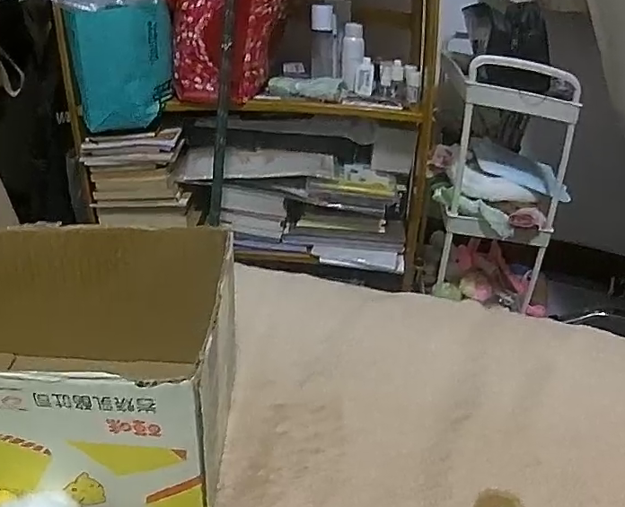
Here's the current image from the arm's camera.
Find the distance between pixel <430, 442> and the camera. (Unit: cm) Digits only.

33.9

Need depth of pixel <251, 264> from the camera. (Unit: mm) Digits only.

1170

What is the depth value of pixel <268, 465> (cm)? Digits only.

31.2

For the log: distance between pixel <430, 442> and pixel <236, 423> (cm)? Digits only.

12.8

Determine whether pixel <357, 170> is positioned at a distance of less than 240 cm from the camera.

yes

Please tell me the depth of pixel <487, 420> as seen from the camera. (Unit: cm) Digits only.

36.0

